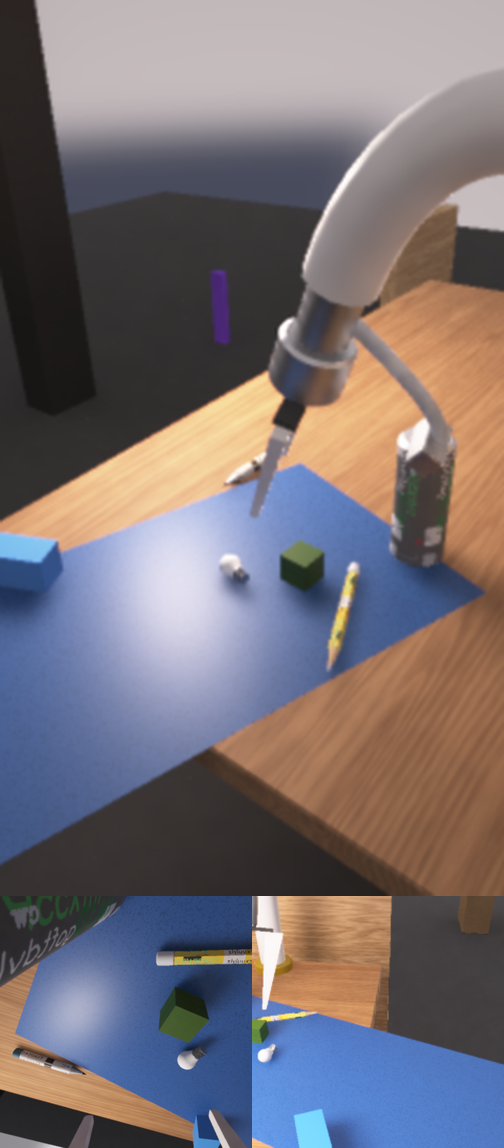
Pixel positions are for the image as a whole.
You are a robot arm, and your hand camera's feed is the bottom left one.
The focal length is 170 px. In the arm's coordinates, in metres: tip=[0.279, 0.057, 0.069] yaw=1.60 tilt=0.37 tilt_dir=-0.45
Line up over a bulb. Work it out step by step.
Bulb: pixel (191, 1057)
Going straight down, the gripper lands at: (158, 1032)
Offset right in the picture ≈ 0.038 m
Offset up in the picture ≈ -0.018 m
Picture right, in the arm's axes = (cos(yaw), sin(yaw)) = (cos(1.60), sin(1.60)) = (-0.029, 1.000)
Picture up, in the arm's axes = (-sin(yaw), cos(yaw)) = (-1.000, -0.029)
Move = offset right · picture right + offset up · picture up = 0.038 · (-0.029, 1.000) + (-0.018) · (-1.000, -0.029) = (0.017, 0.039) m
New position = tip + move = (0.279, 0.057) + (0.017, 0.039) = (0.296, 0.096) m
Length of the move = √(0.017² + 0.039²) = 0.043 m
Lined up to begin with (within 0.02 m)? 0.043 ≥ 0.02, so no
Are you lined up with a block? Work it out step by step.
Block: pixel (183, 1015)
Going straight down, the gripper lands at: (158, 1032)
Offset right in the picture ≈ 0.018 m
Offset up in the picture ≈ 0.049 m
Picture right, in the arm's axes = (cos(yaw), sin(yaw)) = (cos(1.60), sin(1.60)) = (-0.029, 1.000)
Picture up, in the arm's axes = (-sin(yaw), cos(yaw)) = (-1.000, -0.029)
Move = offset right · picture right + offset up · picture up = 0.018 · (-0.029, 1.000) + 0.049 · (-1.000, -0.029) = (-0.050, 0.017) m
New position = tip + move = (0.279, 0.057) + (-0.050, 0.017) = (0.229, 0.074) m
Length of the move = √((-0.050)² + 0.017²) = 0.053 m
Lined up (within 0.02 m)? 0.053 ≥ 0.02, so no
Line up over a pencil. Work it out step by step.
Pencil: pixel (246, 956)
Going straight down, the gripper lands at: (158, 1032)
Offset right in the picture ≈ 0.058 m
Offset up in the picture ≈ 0.091 m
Picture right, in the arm's axes = (cos(yaw), sin(yaw)) = (cos(1.60), sin(1.60)) = (-0.029, 1.000)
Picture up, in the arm's axes = (-sin(yaw), cos(yaw)) = (-1.000, -0.029)
Move = offset right · picture right + offset up · picture up = 0.058 · (-0.029, 1.000) + 0.091 · (-1.000, -0.029) = (-0.093, 0.055) m
New position = tip + move = (0.279, 0.057) + (-0.093, 0.055) = (0.186, 0.112) m
Length of the move = √((-0.093)² + 0.055²) = 0.108 m
Lined up to begin with (within 0.02 m)? 0.108 ≥ 0.02, so no
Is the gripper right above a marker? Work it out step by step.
Marker: pixel (46, 1061)
Going straight down, the gripper lands at: (158, 1032)
Offset right in the picture ≈ -0.155 m
Offset up in the picture ≈ -0.070 m
Picture right, in the arm's axes = (cos(yaw), sin(yaw)) = (cos(1.60), sin(1.60)) = (-0.029, 1.000)
Picture up, in the arm's axes = (-sin(yaw), cos(yaw)) = (-1.000, -0.029)
Move = offset right · picture right + offset up · picture up = -0.155 · (-0.029, 1.000) + (-0.070) · (-1.000, -0.029) = (0.074, -0.153) m
New position = tip + move = (0.279, 0.057) + (0.074, -0.153) = (0.353, -0.096) m
Length of the move = √(0.074² + (-0.153)²) = 0.170 m
Lined up (within 0.02 m)? 0.170 ≥ 0.02, so no
